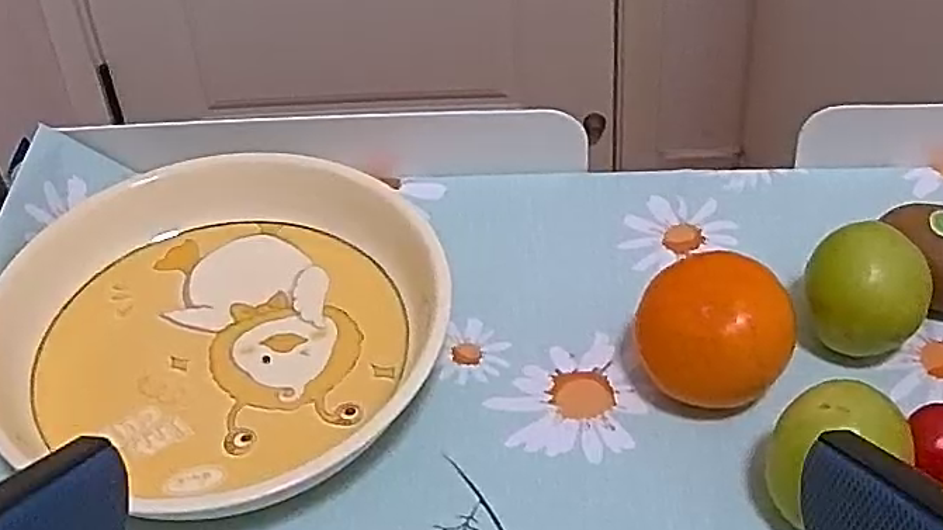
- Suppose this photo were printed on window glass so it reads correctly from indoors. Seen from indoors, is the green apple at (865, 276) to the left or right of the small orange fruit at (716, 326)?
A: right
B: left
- A
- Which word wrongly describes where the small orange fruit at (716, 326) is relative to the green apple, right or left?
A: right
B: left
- A
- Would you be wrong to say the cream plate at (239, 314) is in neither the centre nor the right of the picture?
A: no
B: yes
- A
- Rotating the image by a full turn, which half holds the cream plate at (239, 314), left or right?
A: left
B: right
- A
